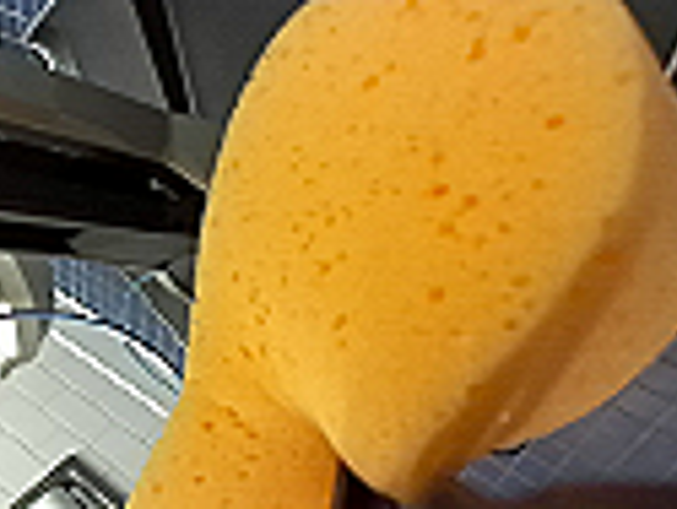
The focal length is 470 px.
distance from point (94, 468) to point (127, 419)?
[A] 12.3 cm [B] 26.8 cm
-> A
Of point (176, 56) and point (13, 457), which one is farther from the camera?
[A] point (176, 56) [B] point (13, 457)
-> B
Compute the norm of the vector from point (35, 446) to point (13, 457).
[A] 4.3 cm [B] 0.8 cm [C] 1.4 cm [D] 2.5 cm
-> A
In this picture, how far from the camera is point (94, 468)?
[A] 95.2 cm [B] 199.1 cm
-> A
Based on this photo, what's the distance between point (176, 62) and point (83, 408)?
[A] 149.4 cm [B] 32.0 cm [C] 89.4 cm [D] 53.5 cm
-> C
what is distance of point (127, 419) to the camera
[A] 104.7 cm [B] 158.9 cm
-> A
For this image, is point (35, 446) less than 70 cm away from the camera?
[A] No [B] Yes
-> A
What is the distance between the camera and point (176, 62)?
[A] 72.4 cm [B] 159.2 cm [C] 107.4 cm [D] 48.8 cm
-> D
